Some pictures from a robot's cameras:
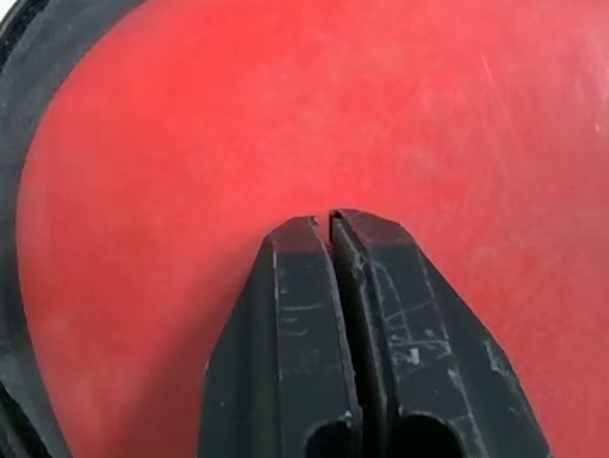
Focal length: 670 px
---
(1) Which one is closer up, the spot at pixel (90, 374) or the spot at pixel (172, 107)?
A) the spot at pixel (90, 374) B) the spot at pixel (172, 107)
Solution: A) the spot at pixel (90, 374)
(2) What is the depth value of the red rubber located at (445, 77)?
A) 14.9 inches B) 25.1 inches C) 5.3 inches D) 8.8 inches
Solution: C) 5.3 inches
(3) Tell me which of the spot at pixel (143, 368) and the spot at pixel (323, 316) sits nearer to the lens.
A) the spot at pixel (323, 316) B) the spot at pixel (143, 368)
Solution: A) the spot at pixel (323, 316)
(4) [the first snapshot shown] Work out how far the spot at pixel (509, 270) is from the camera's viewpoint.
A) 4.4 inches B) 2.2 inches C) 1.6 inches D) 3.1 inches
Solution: A) 4.4 inches
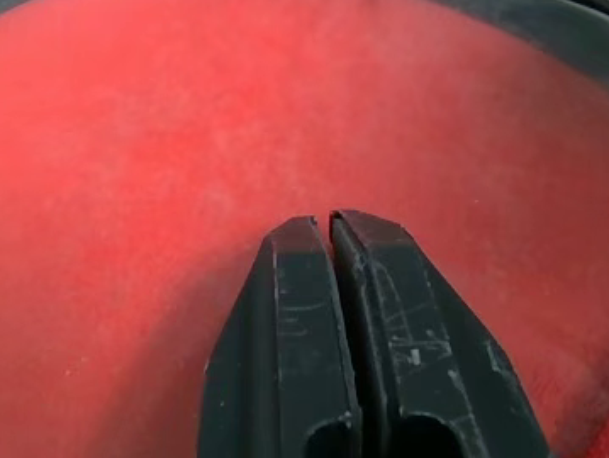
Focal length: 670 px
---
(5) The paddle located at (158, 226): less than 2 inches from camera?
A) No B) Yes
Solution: A) No
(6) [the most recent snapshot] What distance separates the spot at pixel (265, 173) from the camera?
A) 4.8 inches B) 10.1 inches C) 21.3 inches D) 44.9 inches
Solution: A) 4.8 inches
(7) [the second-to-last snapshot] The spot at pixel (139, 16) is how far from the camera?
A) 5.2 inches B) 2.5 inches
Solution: A) 5.2 inches
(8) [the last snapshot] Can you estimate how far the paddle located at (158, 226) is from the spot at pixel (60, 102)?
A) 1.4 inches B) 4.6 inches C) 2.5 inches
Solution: A) 1.4 inches
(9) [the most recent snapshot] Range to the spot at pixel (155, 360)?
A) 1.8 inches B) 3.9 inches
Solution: B) 3.9 inches
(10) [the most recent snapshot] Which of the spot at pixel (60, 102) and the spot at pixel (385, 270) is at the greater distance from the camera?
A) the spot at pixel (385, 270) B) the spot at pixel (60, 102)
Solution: B) the spot at pixel (60, 102)
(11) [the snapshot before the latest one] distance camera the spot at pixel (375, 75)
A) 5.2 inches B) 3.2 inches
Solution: A) 5.2 inches
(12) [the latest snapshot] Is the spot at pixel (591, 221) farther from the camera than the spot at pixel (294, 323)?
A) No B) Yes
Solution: B) Yes
